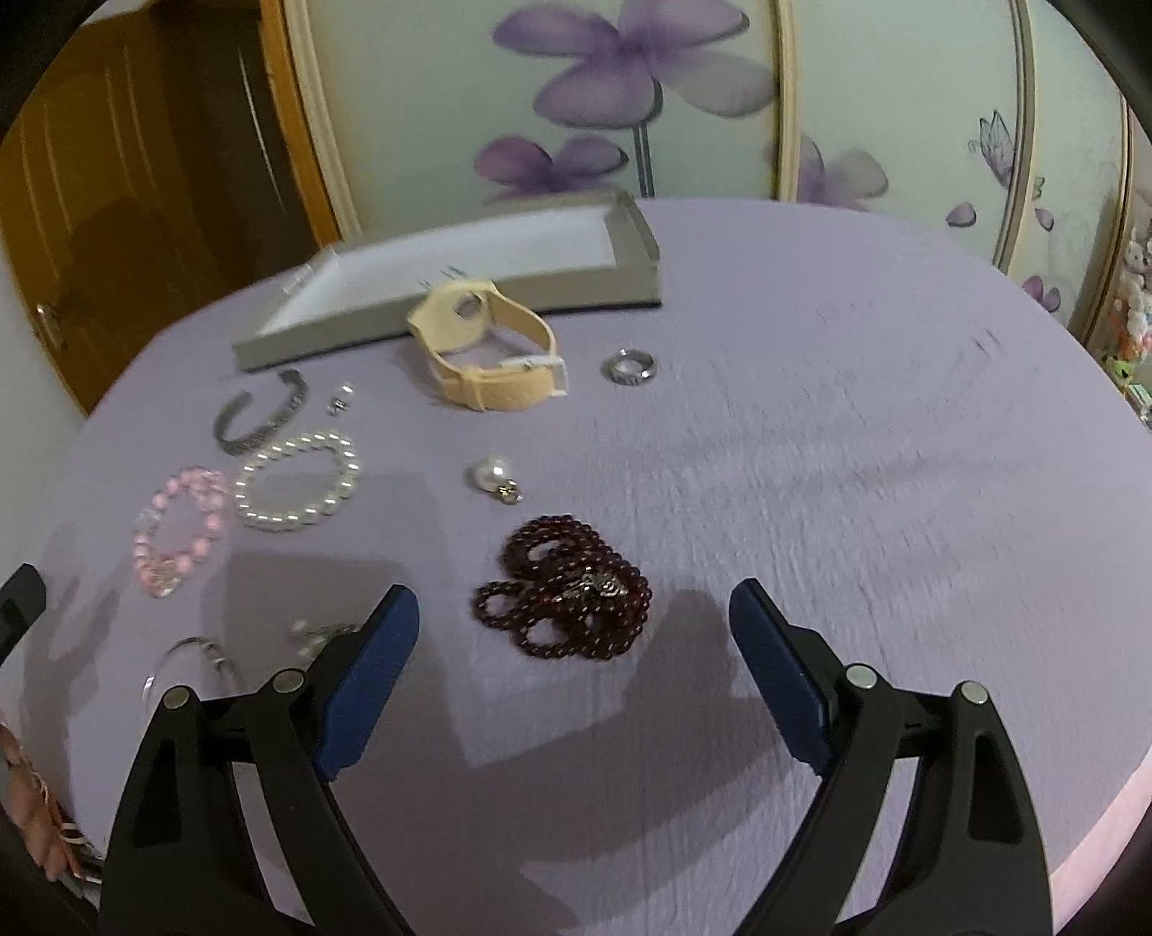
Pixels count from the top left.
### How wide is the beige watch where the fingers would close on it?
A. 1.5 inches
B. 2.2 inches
B

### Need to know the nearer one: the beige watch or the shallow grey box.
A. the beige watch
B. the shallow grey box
A

